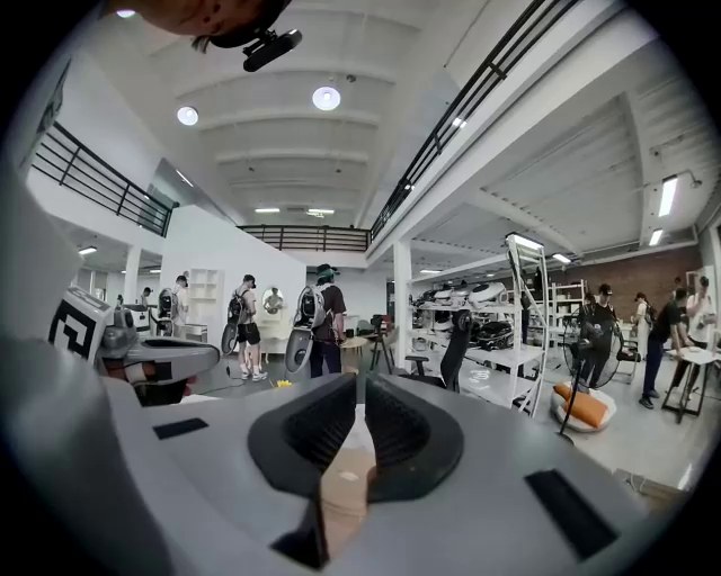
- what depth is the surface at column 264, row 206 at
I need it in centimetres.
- 705.4 centimetres
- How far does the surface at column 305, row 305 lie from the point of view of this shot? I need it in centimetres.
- 164.4 centimetres
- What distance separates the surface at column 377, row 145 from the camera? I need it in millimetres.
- 4159 millimetres
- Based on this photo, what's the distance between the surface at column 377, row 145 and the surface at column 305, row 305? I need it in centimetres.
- 523.5 centimetres
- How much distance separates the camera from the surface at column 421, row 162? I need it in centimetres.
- 231.7 centimetres
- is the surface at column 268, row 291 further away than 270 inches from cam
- no
